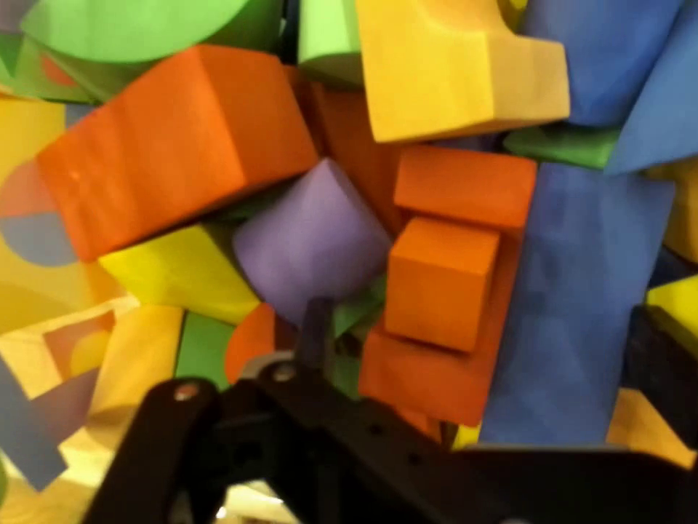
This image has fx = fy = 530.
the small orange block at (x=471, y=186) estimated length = 3.6 centimeters
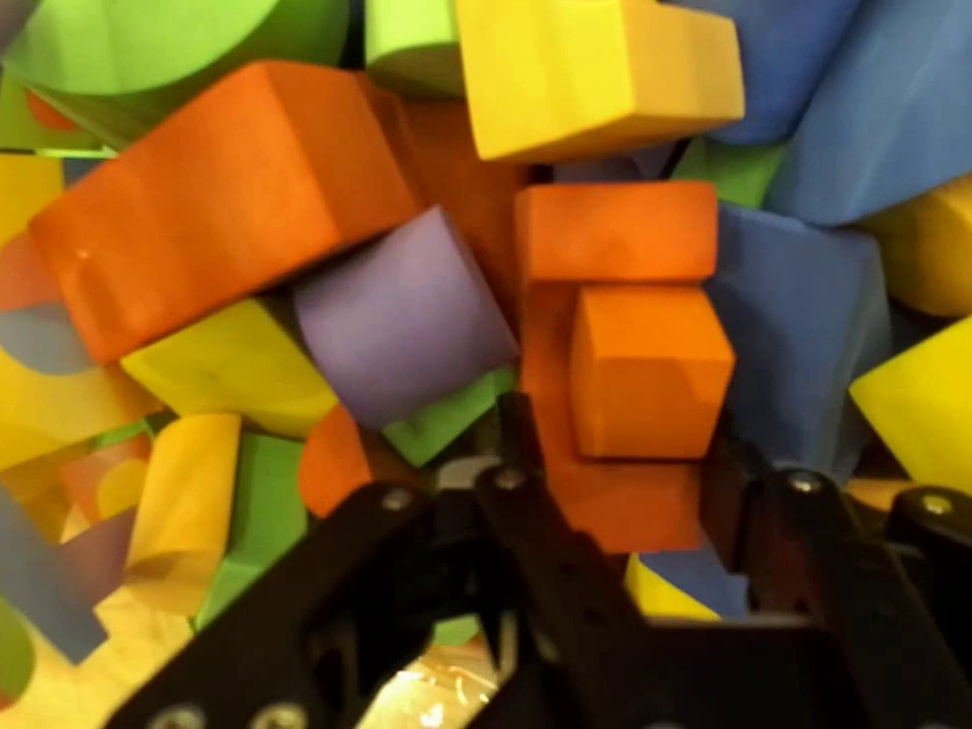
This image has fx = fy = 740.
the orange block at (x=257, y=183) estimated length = 8.0 centimeters
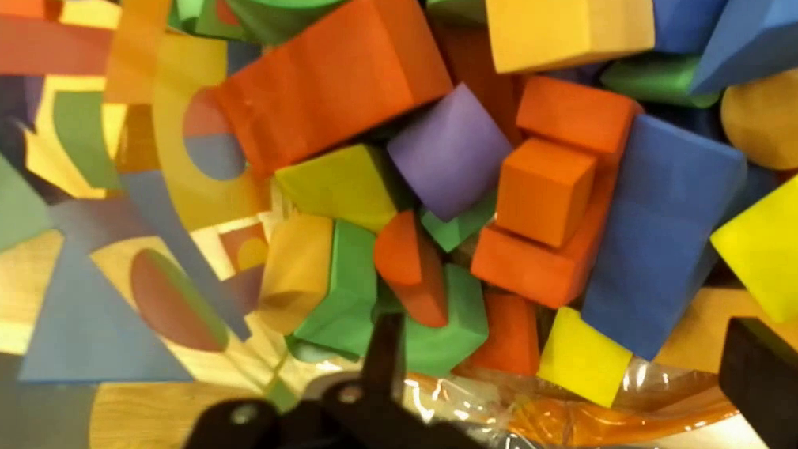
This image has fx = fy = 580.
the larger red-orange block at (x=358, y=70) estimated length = 8.0 centimeters
